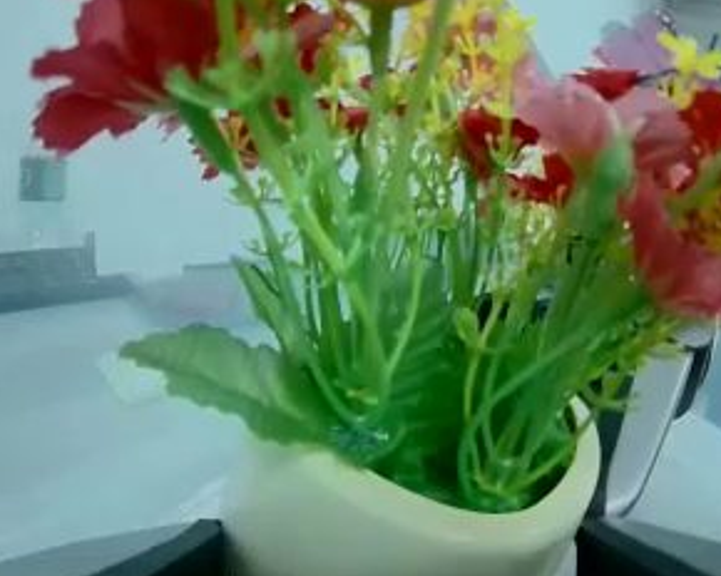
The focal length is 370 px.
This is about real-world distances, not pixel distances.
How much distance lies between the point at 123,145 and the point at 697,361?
0.68 m

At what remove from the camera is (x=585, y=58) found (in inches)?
52.33

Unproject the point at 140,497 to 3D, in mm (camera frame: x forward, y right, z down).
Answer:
(166, -118, 105)

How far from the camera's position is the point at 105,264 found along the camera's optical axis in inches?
17.93

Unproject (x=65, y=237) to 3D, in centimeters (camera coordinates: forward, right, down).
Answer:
(44.8, -39.3, -7.7)

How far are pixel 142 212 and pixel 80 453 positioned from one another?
44.8 cm

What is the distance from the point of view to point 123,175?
0.52 meters

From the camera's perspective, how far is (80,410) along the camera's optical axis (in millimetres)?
212

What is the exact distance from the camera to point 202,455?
205 mm

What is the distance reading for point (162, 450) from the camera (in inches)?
7.92

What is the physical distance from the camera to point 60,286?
1.115 feet

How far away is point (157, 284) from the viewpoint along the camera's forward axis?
0.42 m

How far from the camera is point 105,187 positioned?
19.85 inches

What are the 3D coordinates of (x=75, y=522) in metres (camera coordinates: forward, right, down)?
(0.141, -0.143, 0.108)
